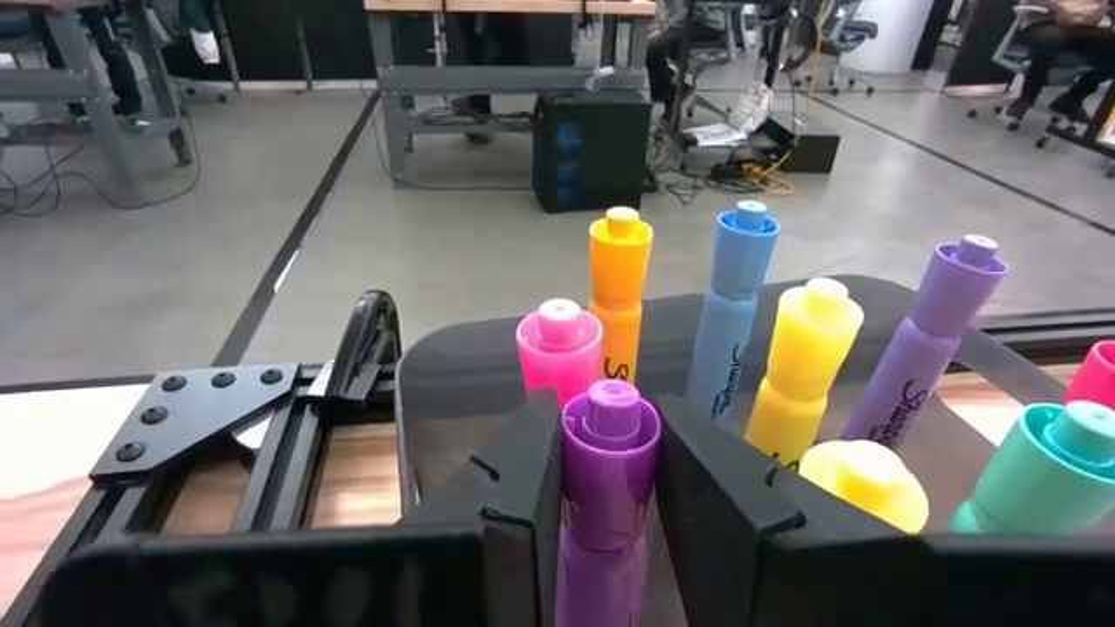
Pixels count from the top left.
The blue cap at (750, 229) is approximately 1.7 cm in width.
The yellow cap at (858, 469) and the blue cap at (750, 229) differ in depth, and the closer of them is the yellow cap.
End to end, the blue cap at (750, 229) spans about 3.0 cm.
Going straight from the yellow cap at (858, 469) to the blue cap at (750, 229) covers 9.9 cm.
